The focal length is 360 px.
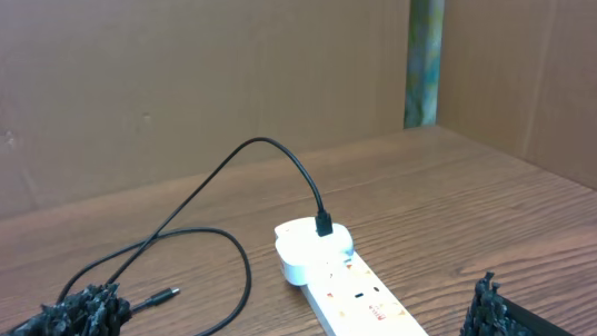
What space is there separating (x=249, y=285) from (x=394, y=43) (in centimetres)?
49.9

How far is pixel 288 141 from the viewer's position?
2.159 feet

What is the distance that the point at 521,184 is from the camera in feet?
1.63

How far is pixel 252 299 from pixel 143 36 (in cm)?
40.9

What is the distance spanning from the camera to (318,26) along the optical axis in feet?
1.96

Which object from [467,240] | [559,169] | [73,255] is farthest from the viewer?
[559,169]

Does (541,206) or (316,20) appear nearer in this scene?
(541,206)

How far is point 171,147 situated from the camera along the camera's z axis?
23.41 inches

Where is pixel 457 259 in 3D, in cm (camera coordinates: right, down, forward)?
(16.4, 9.5, 37.0)

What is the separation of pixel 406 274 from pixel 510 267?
10.3 cm

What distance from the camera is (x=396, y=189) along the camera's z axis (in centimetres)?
51.1

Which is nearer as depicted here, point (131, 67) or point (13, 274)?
point (13, 274)

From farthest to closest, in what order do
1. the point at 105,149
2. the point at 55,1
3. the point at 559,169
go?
1. the point at 105,149
2. the point at 559,169
3. the point at 55,1

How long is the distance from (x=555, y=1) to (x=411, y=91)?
0.27m

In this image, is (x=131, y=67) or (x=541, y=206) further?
(x=131, y=67)

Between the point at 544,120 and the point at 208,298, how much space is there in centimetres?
51.2

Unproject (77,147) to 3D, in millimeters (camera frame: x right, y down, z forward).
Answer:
(-341, -32, 549)

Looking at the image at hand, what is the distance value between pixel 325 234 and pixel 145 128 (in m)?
0.38

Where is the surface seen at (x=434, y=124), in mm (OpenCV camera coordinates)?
(278, -90, 742)

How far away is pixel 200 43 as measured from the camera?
0.55 m

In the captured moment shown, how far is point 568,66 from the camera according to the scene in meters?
0.47

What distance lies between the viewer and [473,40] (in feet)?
2.00

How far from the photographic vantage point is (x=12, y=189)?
540 mm
